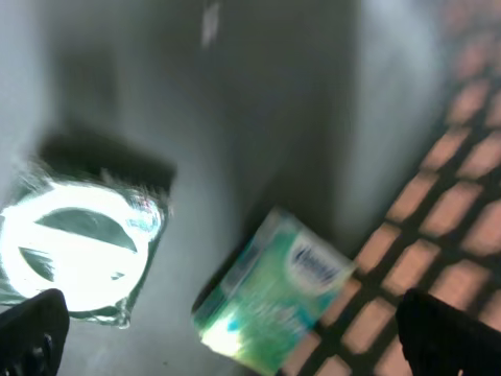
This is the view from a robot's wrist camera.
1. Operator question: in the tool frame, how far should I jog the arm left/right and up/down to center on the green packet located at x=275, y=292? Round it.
The gripper should go 2 centimetres to the right and 5 centimetres down.
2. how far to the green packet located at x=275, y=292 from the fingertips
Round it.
I'd put it at 8 centimetres.
